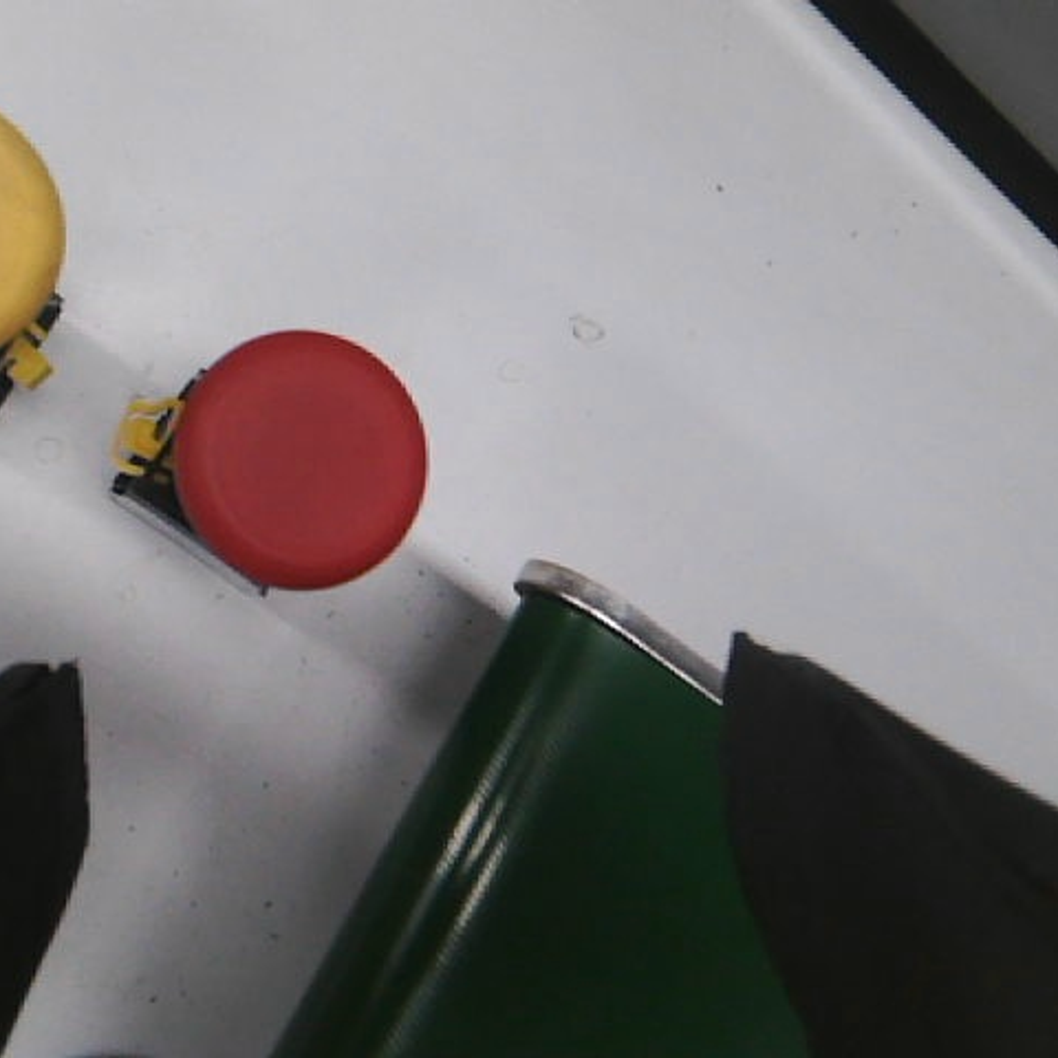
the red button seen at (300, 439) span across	38mm
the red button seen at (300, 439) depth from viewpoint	159mm
